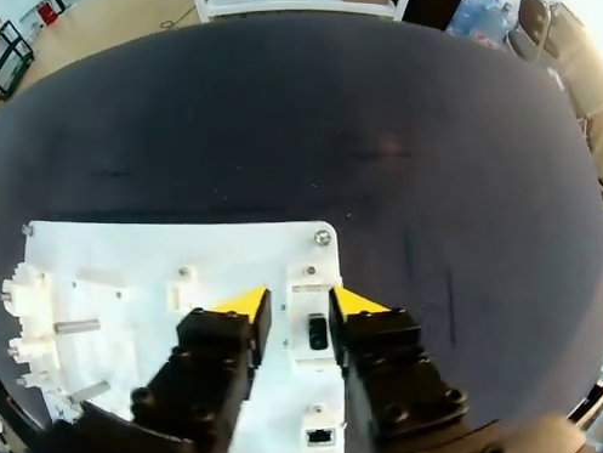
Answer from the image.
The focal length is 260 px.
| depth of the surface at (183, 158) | 0.17 m |
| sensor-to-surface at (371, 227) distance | 0.16 m |
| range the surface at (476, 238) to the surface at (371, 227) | 0.08 m |
